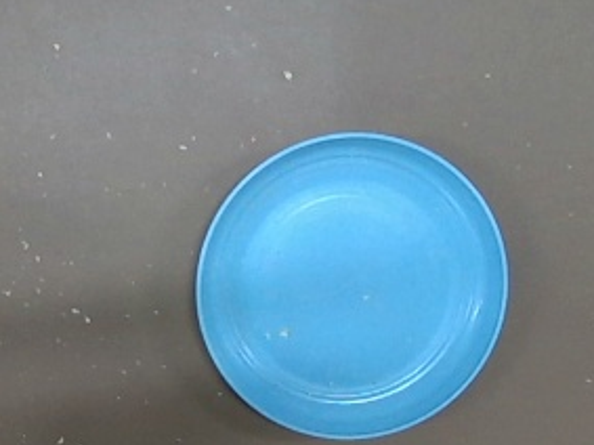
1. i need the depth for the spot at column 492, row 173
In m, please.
Roughly 0.562m.
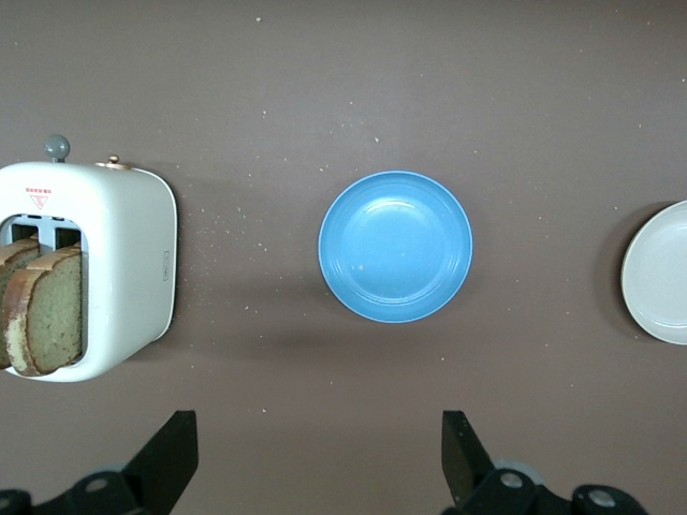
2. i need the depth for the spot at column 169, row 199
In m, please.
Roughly 0.526m.
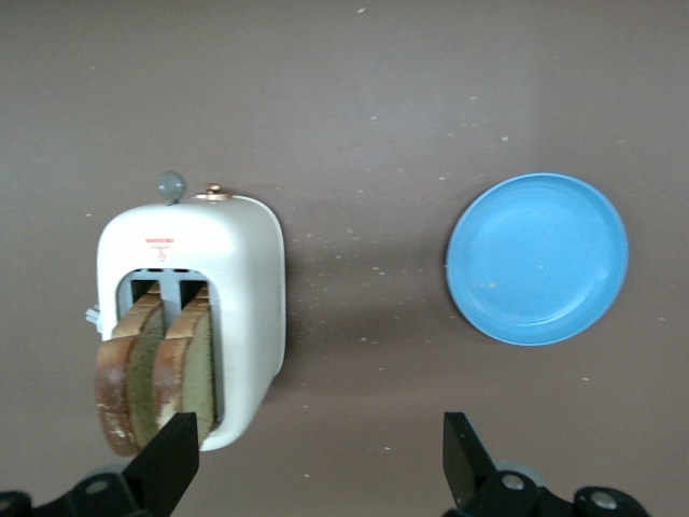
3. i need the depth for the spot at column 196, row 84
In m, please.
Roughly 0.467m.
